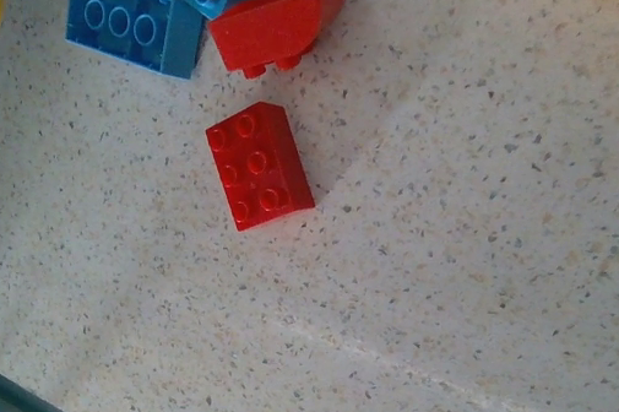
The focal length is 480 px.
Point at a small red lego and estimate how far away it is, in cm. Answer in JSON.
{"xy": [254, 147], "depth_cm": 20.3}
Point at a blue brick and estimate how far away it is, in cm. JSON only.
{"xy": [134, 25], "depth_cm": 21.4}
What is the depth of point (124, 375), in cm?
29.4
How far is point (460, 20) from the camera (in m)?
0.18
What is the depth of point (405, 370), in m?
0.21
